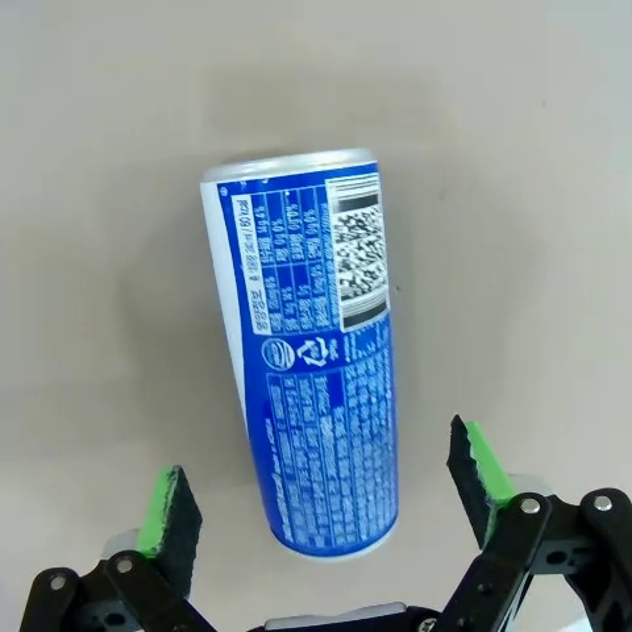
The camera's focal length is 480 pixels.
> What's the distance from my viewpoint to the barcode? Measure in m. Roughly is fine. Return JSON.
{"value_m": 0.12}
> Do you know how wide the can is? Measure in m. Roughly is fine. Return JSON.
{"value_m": 0.05}
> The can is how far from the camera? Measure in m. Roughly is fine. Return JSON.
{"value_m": 0.12}
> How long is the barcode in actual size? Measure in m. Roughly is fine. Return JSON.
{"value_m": 0.04}
